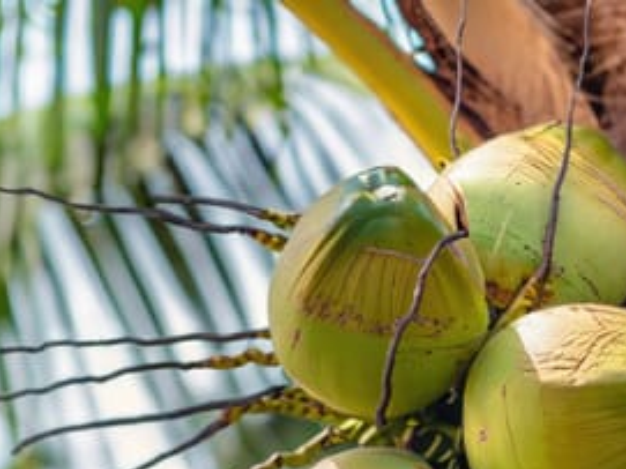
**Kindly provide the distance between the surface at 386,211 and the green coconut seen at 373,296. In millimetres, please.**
Approximately 73 mm.

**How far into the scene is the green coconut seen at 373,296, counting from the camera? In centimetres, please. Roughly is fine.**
It's about 240 cm away.

